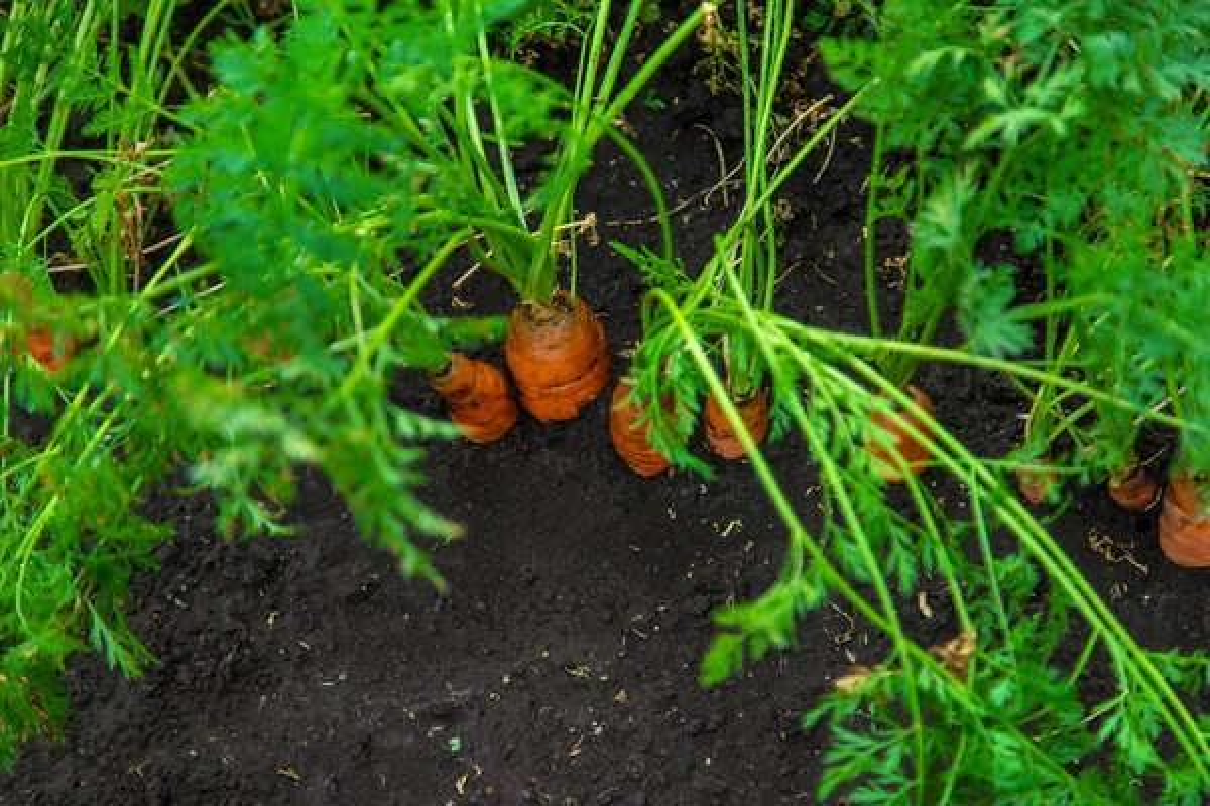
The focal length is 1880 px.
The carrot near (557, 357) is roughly 1.7 inches across.
